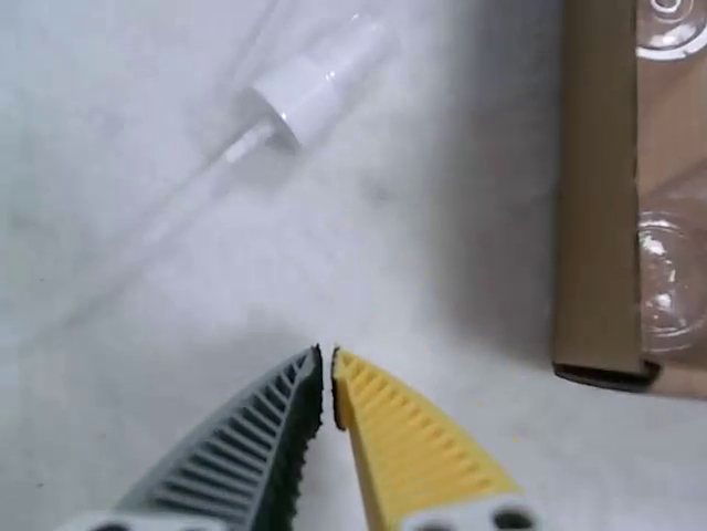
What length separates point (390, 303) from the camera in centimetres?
15.0

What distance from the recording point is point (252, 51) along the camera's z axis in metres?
0.166

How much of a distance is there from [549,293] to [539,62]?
2.90 inches

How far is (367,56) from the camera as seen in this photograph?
0.163 metres

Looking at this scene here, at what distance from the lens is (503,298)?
14.9 centimetres

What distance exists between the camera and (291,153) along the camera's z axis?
0.523 ft

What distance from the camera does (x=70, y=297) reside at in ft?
0.521

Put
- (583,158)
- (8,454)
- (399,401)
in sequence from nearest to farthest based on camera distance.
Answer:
(399,401), (583,158), (8,454)

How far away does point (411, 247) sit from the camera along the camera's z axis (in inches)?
6.01

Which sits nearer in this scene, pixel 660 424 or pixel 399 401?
pixel 399 401

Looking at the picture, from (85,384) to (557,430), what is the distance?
143mm

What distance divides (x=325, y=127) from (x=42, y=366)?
11.7cm

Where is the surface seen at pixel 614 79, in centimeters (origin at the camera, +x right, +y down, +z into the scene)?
(6.1, -4.4, 11.8)

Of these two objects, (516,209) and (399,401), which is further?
(516,209)

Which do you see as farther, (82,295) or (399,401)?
(82,295)

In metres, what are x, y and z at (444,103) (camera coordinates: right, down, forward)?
(0.029, -0.052, 0.159)

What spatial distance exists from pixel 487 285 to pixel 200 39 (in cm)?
12.4

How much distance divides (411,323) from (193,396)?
0.230 ft

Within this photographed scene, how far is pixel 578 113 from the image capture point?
14.3 cm

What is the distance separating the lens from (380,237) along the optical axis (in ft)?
0.504

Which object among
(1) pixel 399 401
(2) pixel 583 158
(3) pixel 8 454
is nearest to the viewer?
(1) pixel 399 401

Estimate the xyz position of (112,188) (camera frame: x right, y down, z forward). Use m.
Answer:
(-0.078, -0.025, 0.161)

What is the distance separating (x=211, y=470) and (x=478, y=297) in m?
0.092
